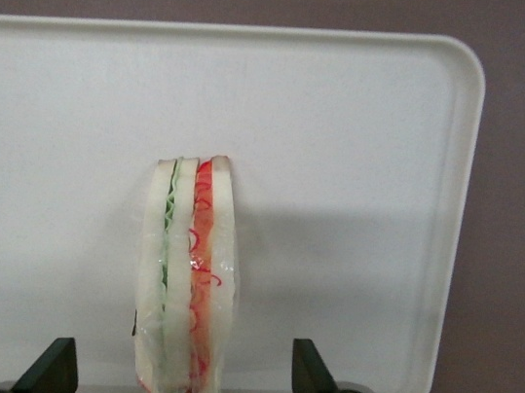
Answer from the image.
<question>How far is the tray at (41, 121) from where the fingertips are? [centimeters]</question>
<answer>16.7 centimeters</answer>
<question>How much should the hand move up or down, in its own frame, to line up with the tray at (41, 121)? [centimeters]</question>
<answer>up 10.3 centimeters</answer>
